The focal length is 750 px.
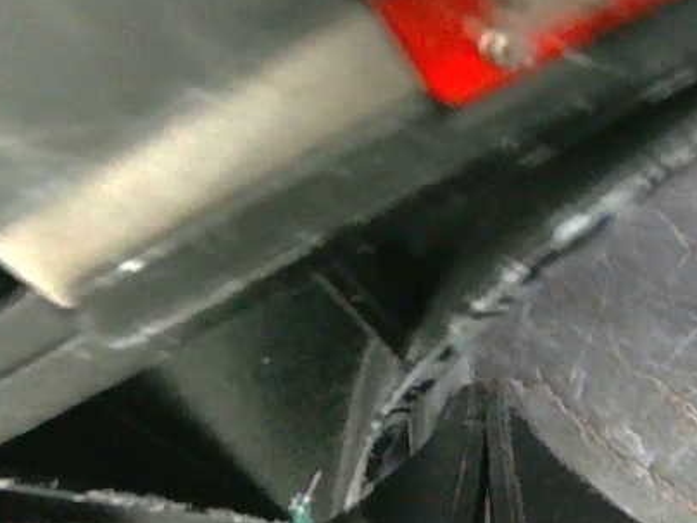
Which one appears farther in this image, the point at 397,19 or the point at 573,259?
the point at 573,259

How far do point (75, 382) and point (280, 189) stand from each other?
2.8 cm

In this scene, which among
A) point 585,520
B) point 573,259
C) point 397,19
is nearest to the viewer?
point 397,19

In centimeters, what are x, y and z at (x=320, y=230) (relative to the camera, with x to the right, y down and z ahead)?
(-0.2, -0.2, 5.1)

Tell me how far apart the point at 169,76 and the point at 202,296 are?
19 millimetres

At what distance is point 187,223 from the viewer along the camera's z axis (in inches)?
1.94

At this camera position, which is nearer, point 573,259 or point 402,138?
point 402,138

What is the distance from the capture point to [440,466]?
9.6cm

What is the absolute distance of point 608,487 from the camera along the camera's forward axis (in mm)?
155

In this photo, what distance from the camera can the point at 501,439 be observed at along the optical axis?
0.105 m

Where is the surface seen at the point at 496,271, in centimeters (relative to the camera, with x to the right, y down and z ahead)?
(1.2, 0.1, 6.1)

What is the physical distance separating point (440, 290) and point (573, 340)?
100 millimetres

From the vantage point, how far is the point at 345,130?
1.74 inches

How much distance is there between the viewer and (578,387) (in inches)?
6.21

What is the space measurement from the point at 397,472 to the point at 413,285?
35 mm

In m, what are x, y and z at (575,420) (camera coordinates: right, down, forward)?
(0.050, 0.035, 0.158)

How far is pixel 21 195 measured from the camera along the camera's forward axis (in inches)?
1.79

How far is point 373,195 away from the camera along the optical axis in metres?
0.049

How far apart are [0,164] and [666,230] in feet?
0.439

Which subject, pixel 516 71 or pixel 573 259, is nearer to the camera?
pixel 516 71

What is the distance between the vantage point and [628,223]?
0.497 ft

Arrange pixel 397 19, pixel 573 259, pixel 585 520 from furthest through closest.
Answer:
pixel 573 259 → pixel 585 520 → pixel 397 19
